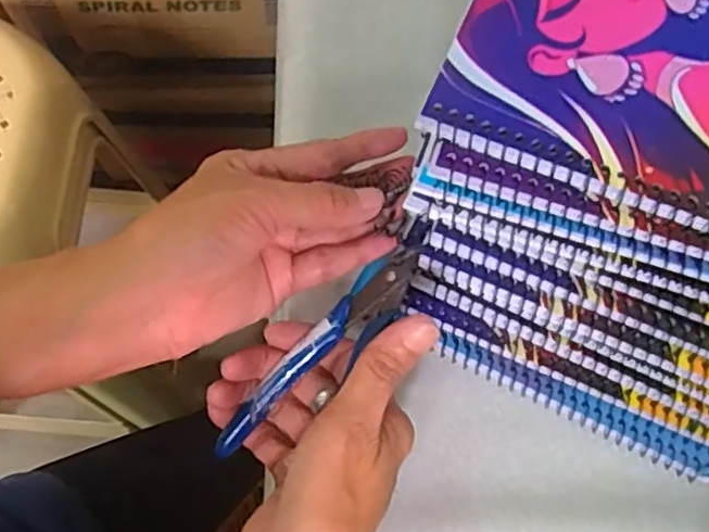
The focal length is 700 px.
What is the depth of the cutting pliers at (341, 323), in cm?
31.9
